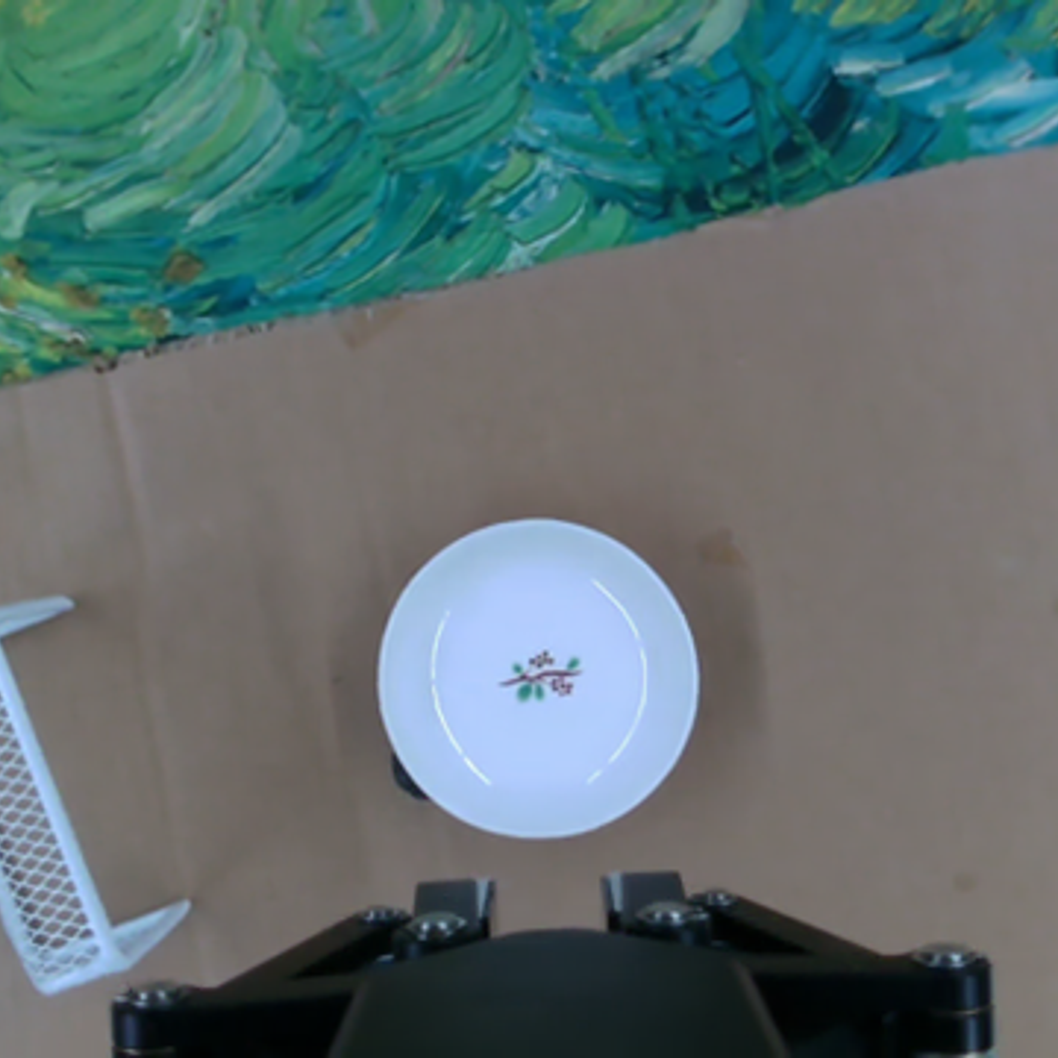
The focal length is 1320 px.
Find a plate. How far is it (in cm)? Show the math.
Position in the image: (536, 674)
Opposite edges: (380, 678), (697, 678)
Span in pixels = 697 - 380 = 317 px
Real span ≈ 10.3 cm
Depth = focal length * real span / span in pixels = 1320 * 10.3 / 317 = 42.9 cm
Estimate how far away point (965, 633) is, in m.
0.43
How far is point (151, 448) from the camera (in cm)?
45.4
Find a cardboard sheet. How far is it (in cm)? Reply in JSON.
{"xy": [936, 401], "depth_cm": 43.2}
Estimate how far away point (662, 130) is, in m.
0.44
